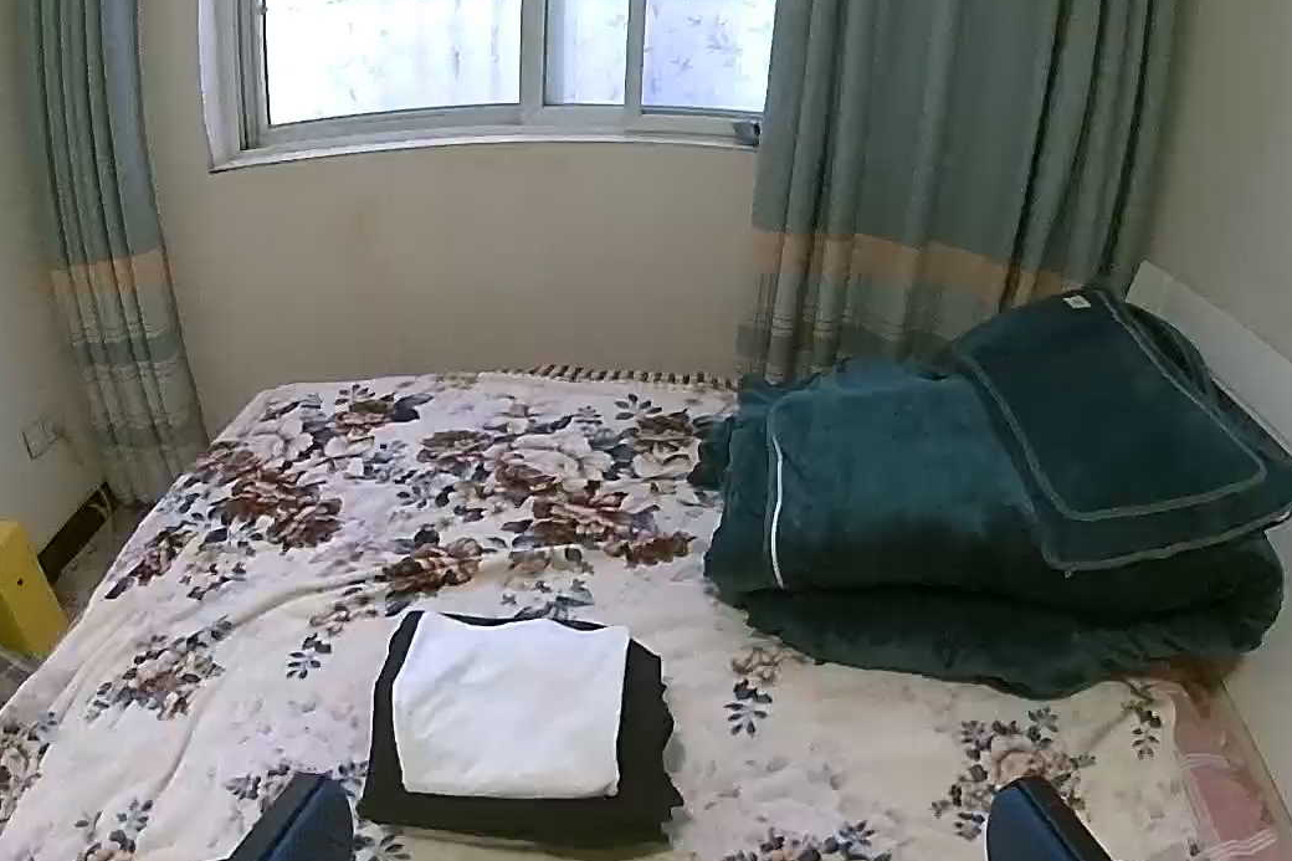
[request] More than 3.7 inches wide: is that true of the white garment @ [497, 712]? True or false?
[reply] True
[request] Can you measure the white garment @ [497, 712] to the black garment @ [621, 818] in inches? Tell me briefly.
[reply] Approximately 6.1 inches.
